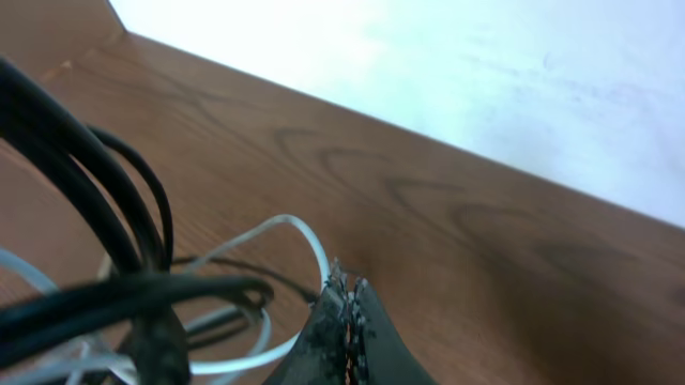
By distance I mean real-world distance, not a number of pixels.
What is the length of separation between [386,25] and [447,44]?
79 millimetres

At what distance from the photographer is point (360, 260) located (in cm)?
41.5

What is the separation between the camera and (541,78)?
1.212ft

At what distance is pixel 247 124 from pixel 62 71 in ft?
1.518

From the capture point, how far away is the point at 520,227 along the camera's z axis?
0.424m

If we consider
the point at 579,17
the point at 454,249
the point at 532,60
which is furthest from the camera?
the point at 454,249

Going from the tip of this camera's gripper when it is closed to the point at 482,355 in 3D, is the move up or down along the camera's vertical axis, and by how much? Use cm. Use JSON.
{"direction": "down", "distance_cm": 13.1}

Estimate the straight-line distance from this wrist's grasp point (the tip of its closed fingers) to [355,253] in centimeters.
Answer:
33.0

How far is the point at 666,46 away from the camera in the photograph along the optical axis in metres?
0.294

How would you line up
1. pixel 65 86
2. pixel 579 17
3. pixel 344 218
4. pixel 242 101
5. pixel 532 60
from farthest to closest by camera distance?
pixel 65 86, pixel 242 101, pixel 344 218, pixel 532 60, pixel 579 17

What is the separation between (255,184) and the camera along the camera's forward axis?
1.622 feet

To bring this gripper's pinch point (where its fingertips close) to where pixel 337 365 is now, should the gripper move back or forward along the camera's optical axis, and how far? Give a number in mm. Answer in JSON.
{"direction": "back", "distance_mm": 34}

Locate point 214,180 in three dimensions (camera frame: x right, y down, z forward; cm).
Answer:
(-18.2, -1.5, 50.5)

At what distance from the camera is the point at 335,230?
17.37 inches

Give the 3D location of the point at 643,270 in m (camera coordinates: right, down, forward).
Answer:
(0.338, 0.088, 0.382)

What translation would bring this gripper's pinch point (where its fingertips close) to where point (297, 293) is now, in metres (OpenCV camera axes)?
(-0.048, 0.083, 0.302)

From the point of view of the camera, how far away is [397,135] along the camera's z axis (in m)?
0.529

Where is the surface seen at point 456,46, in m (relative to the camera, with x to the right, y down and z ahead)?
(0.134, -0.164, 0.394)

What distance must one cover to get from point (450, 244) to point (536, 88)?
0.200 meters

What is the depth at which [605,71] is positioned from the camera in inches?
13.02

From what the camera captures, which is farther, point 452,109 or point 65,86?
point 65,86

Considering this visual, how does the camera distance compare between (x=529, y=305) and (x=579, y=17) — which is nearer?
(x=579, y=17)

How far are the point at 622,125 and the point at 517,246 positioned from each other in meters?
0.167

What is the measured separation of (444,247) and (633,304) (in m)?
0.198

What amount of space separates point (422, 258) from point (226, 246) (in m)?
0.242

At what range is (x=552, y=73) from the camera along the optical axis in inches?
14.10

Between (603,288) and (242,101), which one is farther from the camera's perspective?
(242,101)
